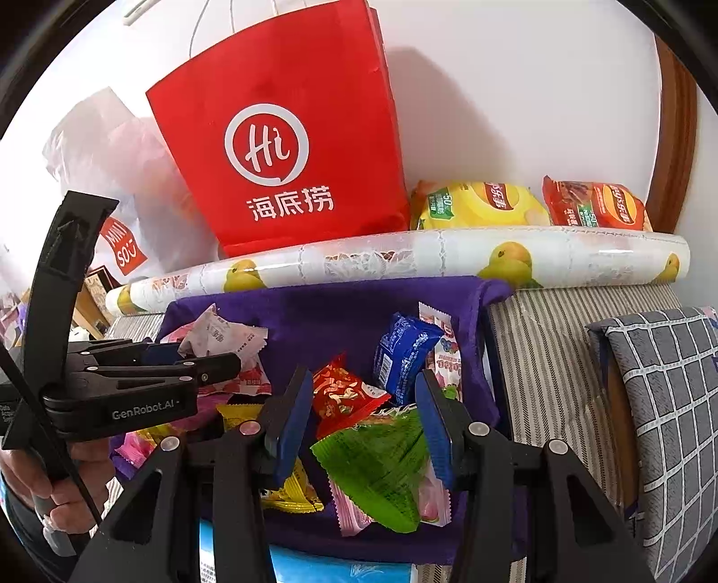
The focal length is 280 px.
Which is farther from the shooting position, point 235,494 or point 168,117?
point 168,117

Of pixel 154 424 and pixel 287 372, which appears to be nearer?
pixel 154 424

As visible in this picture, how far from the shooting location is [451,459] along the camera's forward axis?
2.69 inches

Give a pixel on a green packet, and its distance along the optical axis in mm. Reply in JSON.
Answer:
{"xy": [377, 466], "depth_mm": 109}

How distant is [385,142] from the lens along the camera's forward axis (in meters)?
0.201

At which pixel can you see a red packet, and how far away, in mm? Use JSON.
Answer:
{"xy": [345, 399], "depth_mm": 175}

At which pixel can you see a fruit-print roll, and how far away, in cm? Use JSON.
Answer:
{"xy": [403, 264], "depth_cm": 22.5}

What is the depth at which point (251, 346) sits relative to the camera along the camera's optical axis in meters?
0.196

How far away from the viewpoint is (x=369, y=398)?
0.176 m

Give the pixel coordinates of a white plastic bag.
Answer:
[111,179]

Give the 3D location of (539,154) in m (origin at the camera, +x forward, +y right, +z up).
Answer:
(0.283, 0.240, 0.209)

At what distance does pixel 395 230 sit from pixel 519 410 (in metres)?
0.200

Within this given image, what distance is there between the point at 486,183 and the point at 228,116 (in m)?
0.284

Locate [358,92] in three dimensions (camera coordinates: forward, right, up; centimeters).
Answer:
(16.8, -0.5, 16.5)

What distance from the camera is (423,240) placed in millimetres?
222

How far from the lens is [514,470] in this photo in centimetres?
6.2

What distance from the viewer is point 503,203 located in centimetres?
26.6

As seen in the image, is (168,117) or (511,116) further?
(511,116)

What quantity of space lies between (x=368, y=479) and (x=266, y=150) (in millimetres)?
255

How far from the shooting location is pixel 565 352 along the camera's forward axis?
19.4cm

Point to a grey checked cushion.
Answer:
(663,403)

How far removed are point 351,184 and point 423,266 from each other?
9.8cm

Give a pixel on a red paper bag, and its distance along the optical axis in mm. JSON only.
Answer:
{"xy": [287, 148], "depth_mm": 206}
